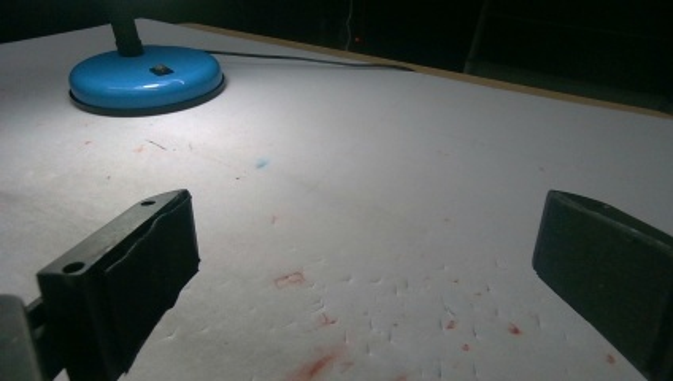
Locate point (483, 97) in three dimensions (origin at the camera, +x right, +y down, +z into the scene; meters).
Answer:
(0.157, -0.099, 0.367)

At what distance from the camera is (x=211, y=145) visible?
26.3cm

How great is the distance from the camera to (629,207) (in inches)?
8.75

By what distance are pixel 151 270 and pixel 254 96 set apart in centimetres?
29.5

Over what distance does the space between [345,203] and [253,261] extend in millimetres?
67

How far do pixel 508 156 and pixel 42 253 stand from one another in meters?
0.30

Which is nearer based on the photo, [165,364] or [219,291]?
[165,364]

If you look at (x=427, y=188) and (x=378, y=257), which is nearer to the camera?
(x=378, y=257)

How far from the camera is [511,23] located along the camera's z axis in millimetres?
1034

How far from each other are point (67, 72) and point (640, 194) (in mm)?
542

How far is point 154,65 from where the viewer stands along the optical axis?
0.33m

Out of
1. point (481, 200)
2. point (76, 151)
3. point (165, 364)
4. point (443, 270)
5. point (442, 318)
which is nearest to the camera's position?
point (165, 364)

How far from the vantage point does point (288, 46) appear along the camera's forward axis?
19.21 inches

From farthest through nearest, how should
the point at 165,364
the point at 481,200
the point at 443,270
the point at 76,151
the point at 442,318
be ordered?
the point at 76,151
the point at 481,200
the point at 443,270
the point at 442,318
the point at 165,364

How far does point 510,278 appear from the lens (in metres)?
0.17

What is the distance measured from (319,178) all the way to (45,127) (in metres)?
0.23

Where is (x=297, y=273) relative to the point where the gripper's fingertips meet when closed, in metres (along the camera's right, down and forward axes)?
(-0.027, 0.034, 0.054)

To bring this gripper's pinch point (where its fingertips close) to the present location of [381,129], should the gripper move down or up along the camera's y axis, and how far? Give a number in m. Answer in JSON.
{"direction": "up", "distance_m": 0.059}

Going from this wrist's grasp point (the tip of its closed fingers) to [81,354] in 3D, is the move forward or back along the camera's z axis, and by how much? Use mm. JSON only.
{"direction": "back", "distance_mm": 55}

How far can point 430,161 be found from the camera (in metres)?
0.26

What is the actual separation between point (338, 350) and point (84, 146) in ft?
0.79

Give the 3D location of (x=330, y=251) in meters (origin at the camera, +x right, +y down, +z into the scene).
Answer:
(-0.003, 0.032, 0.180)

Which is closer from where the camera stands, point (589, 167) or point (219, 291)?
point (219, 291)

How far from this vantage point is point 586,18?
99.7 centimetres

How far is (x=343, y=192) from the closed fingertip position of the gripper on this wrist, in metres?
0.11

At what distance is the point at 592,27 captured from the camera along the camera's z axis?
1.00 m

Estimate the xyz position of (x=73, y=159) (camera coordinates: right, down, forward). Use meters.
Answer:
(-0.183, -0.021, 0.239)
